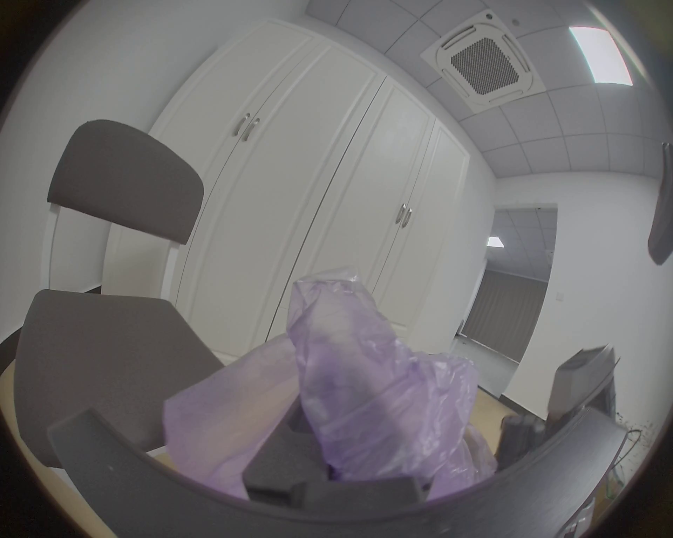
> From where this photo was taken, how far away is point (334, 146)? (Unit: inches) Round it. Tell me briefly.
Close to 27 inches.
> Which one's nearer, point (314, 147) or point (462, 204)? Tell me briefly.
Point (314, 147), I think.
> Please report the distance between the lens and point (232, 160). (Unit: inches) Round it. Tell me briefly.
Maybe 22 inches.
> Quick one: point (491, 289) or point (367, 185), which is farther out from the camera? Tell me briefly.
That's point (491, 289).
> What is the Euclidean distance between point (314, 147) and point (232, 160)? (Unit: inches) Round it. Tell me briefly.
Roughly 13 inches.
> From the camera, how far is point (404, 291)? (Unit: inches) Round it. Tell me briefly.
37 inches, roughly.
